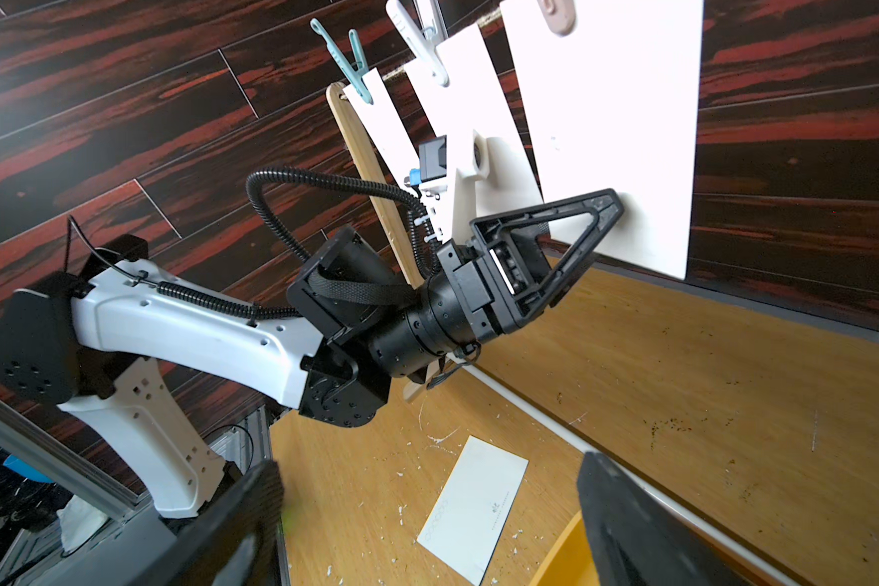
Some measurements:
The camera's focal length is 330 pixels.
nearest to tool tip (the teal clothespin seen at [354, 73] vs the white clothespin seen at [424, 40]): white clothespin
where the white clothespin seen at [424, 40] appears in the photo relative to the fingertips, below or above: above
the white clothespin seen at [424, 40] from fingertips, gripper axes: left: 0.3 cm; up: 12.8 cm; forward: 23.6 cm
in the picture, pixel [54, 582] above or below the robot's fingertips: below
